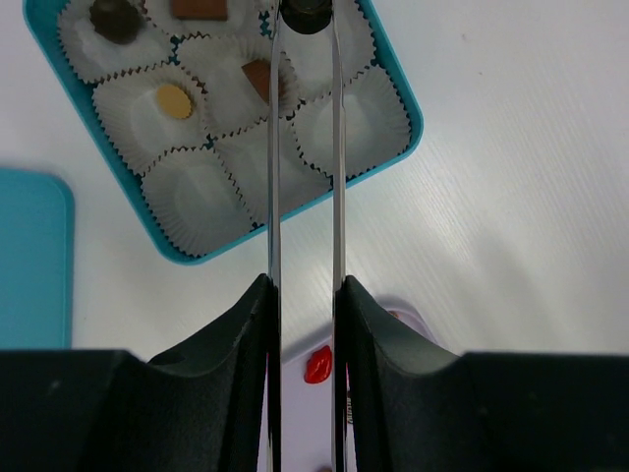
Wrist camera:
Question: Of the gripper's right or left sides in the wrist camera view, which one lacks the chocolate seen at (116, 20)?
Answer: right

Question: If a banner gradually covered the image from the top down, which of the chocolate seen at (116, 20) or the teal lid seen at (35, 201) would be hidden first?
Answer: the chocolate

